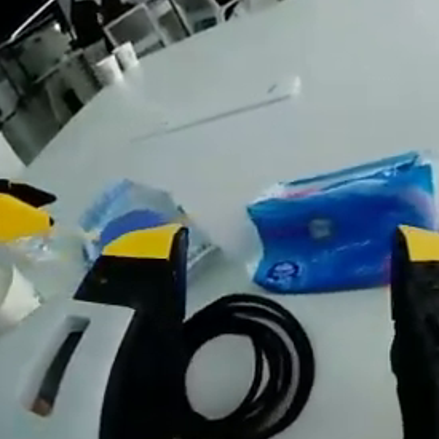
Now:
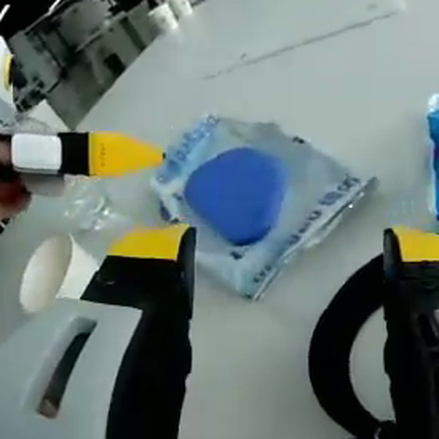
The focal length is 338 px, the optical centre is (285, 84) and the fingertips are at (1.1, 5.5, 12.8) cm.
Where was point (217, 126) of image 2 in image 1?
[129, 189]
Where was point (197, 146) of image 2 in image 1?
[113, 203]
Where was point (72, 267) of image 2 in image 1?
[10, 298]
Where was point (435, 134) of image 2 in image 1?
[256, 220]
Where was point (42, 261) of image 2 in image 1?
out of view
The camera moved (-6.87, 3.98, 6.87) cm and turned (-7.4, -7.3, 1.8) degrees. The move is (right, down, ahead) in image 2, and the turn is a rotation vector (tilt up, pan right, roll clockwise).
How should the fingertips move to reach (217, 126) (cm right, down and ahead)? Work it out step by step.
In image 1: (129, 189)
Lens distortion: too large to triangulate
Depth by eye ≈ 32.7 cm
Right of the camera = (x - centre x) * depth / focal length = (217 - 285) * 32.7 / 338 = -6.6 cm
Down from the camera = (y - centre y) * depth / focal length = (126 - 84) * 32.7 / 338 = 4.1 cm
From the fingertips = (right, down, depth) - fingertips = (-6.6, 4.1, 32.7) - (1.1, 5.5, 12.8) = (-7.7, -1.4, 19.9) cm
Between the fingers? no
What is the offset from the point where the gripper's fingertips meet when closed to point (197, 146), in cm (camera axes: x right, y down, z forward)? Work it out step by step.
In image 1: (113, 203)
Lens distortion: too large to triangulate
Depth by eye ≈ 31.9 cm
Right of the camera ≈ -8.6 cm
Down from the camera ≈ 6.0 cm
From the fingertips = (right, down, depth) - fingertips = (-8.6, 6.0, 31.9) - (1.1, 5.5, 12.8) = (-9.7, 0.5, 19.1) cm
Between the fingers? no
